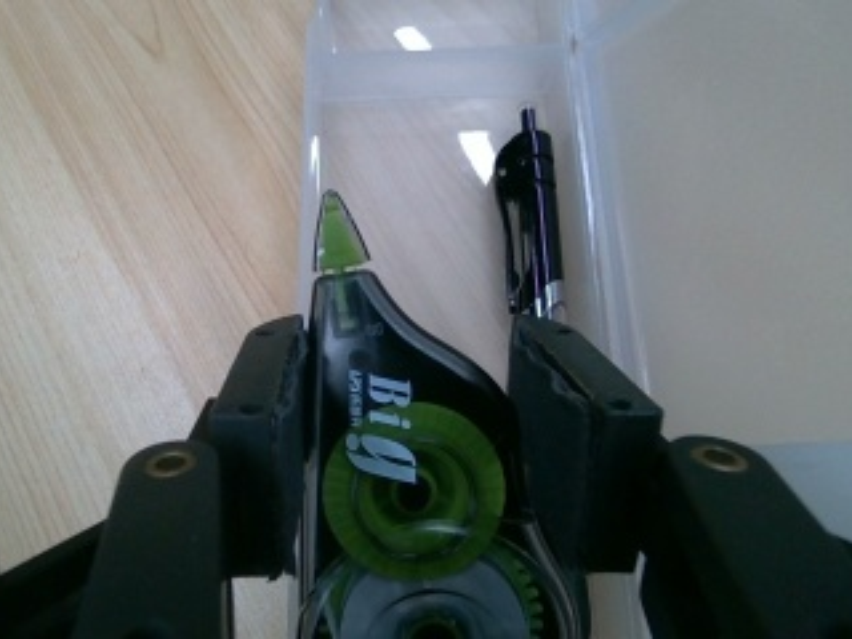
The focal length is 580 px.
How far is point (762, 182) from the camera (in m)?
0.161
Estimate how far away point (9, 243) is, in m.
0.168
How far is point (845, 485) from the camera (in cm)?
13.9
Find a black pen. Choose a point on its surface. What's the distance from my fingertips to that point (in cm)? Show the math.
Where the fingertips would meet: pixel (404, 353), depth: about 11.2 cm
Black pen: pixel (523, 169), depth: about 15.5 cm
Forward = object depth - fingertip depth = 15.5 - 11.2 = 4.3 cm
Right of the fingertips: about 3.5 cm
Down from the fingertips: about -4.7 cm
Total distance = sqrt(forward^2 + right^2 + down^2) = sqrt(4.3^2 + 3.5^2 + (-4.7)^2) = 7.3 cm
